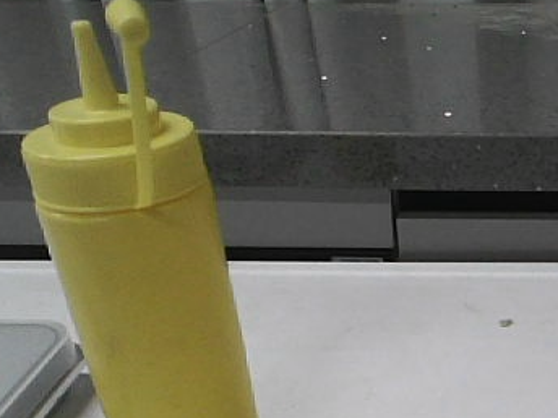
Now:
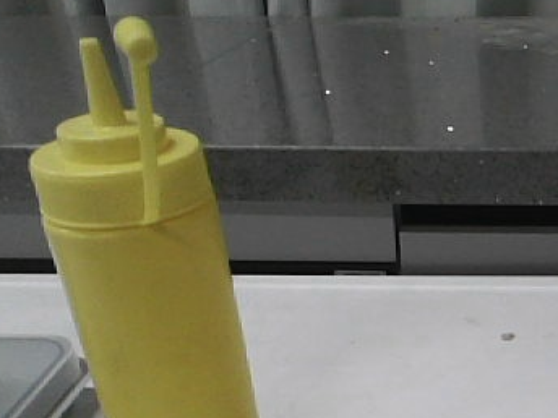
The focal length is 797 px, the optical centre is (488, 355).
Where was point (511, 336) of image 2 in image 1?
[509, 322]
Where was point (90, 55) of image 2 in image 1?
[81, 38]
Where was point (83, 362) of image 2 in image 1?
[78, 347]
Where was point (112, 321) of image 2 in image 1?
[107, 305]
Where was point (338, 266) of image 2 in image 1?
[335, 252]
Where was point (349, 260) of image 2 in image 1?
[346, 246]
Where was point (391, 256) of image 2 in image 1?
[389, 243]
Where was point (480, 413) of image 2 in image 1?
[478, 400]
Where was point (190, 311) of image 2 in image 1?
[185, 296]
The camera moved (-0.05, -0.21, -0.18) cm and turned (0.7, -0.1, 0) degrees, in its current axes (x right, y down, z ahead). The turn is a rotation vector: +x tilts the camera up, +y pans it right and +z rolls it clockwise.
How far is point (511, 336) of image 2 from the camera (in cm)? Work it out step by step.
Match in image 1: (509, 322)
Lens distortion: small
Without the rotation = (509, 322) rotated by (-0.7, 0.1, 0) degrees = (510, 332)
Shift in y = 332 − 336 = -4 px, too small to triangulate
Depth ≈ 51.2 cm
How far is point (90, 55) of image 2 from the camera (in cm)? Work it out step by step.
Match in image 1: (81, 38)
Lens distortion: small
Without the rotation = (81, 38) rotated by (-0.7, 0.1, 0) degrees = (85, 49)
Shift in y = 49 − 55 = -6 px, too small to triangulate
Depth ≈ 28.6 cm
